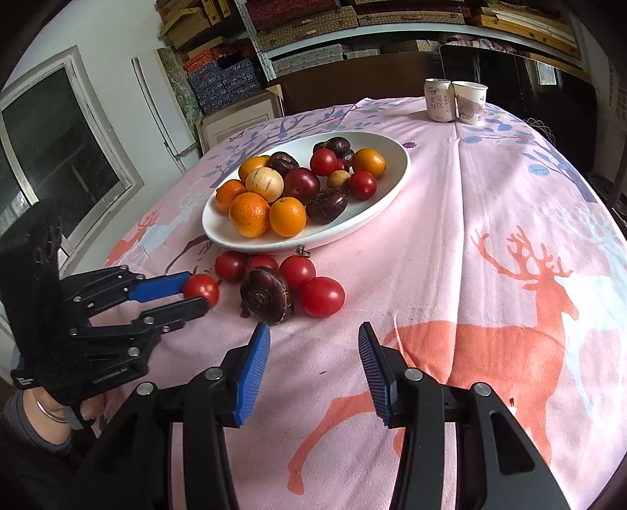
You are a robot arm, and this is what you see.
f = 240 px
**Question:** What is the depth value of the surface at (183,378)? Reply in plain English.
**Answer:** About 16.6 centimeters.

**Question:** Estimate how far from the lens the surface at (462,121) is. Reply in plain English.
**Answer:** About 35.3 centimeters.

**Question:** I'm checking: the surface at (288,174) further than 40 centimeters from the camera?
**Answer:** no

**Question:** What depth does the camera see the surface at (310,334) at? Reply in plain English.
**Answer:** Its depth is about 16.7 centimeters.

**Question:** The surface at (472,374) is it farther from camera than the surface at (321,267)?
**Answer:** no

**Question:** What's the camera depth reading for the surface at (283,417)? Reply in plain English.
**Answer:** 13.0 centimeters or so.

